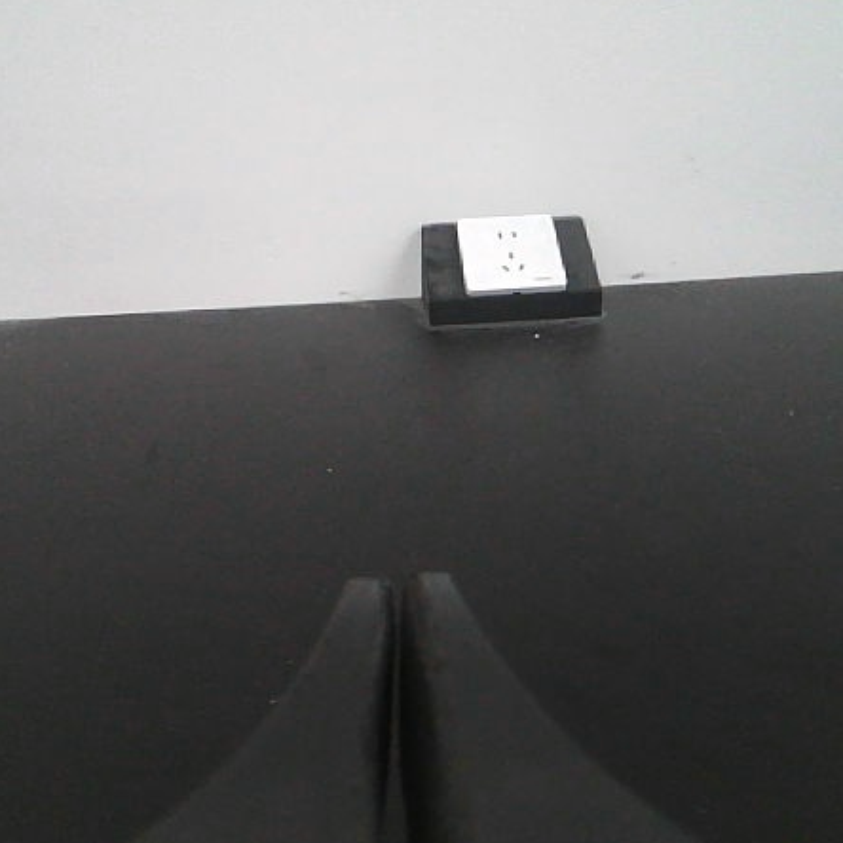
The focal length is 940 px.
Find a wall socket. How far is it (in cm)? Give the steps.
Location: (507, 251)
Opposite edges: (461, 257), (558, 252)
Apparent span = √((558 − 461)² + (257 − 252)²) = 97 px
Real span ≈ 8.3 cm
Distance from the camera = focal length × real span ÷ apparent span = 940 × 8.3 ÷ 97 = 80.4 cm
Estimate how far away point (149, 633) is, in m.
0.40
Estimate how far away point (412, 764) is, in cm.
10.6
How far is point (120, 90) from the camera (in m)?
0.78
